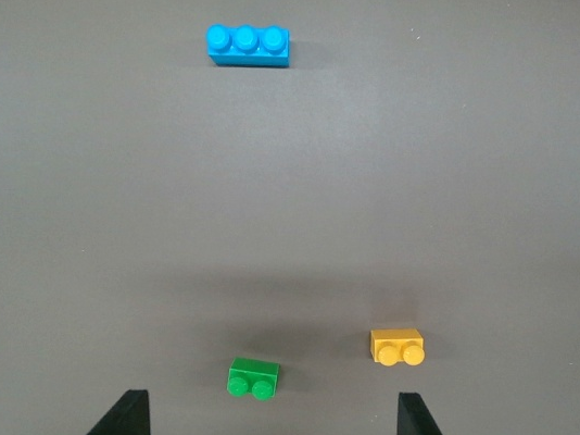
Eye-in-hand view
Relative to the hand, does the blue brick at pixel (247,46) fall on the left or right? Left, judging by the image.
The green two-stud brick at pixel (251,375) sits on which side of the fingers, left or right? Left, judging by the image.
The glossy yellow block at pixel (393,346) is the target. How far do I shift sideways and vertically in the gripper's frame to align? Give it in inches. It's 5.0 in to the right and 4.0 in down.
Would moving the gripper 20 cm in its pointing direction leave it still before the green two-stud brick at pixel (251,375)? yes
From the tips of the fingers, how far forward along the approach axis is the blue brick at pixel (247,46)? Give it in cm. It's 33.7 cm.
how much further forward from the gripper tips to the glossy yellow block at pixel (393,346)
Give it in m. About 0.362 m.
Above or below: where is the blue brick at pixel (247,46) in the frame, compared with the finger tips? The blue brick at pixel (247,46) appears above the finger tips in the frame.
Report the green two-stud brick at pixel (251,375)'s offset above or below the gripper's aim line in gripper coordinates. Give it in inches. Move 5.6 in down.
